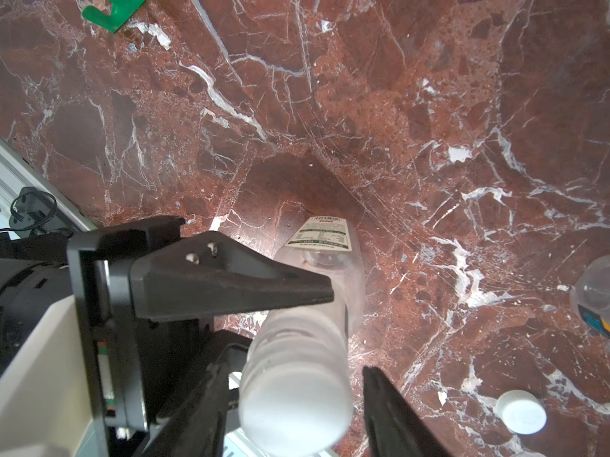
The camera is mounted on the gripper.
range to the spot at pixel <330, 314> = 116 millimetres
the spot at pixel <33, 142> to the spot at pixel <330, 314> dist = 460 millimetres
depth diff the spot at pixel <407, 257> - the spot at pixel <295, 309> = 166 millimetres
